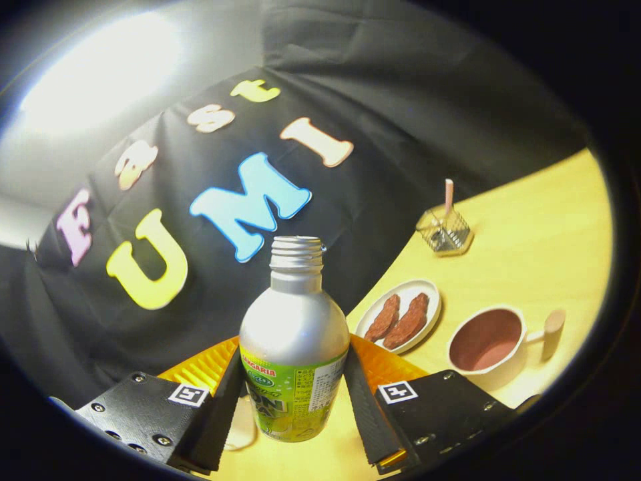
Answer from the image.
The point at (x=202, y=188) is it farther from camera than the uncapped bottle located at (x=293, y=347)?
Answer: Yep
